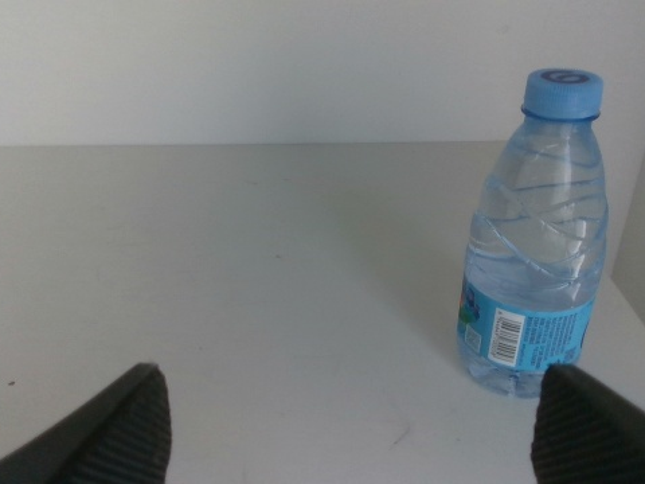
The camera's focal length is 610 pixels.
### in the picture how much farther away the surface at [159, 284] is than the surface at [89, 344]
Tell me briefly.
Estimated 5.7 centimeters.

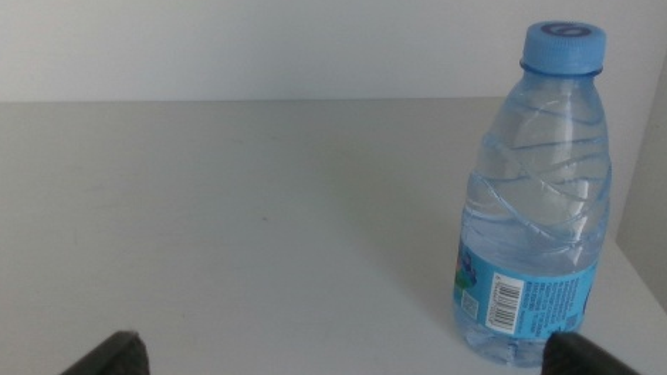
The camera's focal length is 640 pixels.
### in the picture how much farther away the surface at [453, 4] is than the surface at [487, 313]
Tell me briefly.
Estimated 28.6 centimeters.

